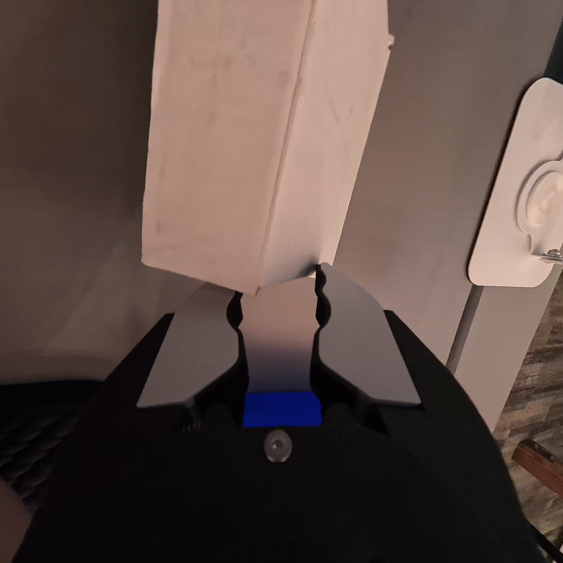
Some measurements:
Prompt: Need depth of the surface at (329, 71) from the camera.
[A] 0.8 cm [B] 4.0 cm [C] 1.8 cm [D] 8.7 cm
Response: [D]

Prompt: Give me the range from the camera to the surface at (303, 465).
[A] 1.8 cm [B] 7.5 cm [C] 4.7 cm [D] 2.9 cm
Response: [C]

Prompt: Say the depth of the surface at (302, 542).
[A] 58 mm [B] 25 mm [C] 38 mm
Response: [C]

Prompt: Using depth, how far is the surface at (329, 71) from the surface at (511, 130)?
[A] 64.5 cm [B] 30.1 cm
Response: [B]

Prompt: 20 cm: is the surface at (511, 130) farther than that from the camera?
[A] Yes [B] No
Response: [A]

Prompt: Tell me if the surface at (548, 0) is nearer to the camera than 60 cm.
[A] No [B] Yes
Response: [B]

